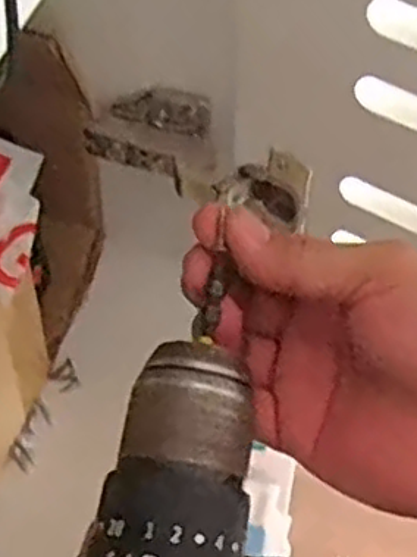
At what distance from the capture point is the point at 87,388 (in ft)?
1.58

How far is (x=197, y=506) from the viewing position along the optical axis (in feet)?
0.83

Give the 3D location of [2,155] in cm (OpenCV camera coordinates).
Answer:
(-9.0, -5.3, 39.9)

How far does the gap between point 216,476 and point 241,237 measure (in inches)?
3.31

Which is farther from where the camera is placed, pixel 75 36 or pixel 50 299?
pixel 50 299

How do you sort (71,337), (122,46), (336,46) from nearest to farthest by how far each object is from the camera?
(336,46)
(122,46)
(71,337)

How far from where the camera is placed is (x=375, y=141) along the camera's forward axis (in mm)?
370

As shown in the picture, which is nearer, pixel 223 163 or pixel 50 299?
pixel 223 163

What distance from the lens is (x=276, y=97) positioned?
38.7 centimetres

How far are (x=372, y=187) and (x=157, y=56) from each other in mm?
129

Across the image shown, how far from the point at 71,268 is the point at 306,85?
0.20 meters

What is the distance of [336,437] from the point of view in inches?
11.79

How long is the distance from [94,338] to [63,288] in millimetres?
36

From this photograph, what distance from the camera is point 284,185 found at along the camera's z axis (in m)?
0.42

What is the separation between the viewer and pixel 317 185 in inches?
16.01

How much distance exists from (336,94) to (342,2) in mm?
41

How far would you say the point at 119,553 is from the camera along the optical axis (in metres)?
0.25

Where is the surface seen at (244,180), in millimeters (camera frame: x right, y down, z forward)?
(18, -47, 429)

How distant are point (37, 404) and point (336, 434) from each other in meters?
0.21

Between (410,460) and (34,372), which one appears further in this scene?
(34,372)

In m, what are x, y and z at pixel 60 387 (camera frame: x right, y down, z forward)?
(-0.080, 0.060, 0.477)

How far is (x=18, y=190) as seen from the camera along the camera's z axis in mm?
392

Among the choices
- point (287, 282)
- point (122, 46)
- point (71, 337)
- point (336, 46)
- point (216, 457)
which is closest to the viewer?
point (216, 457)
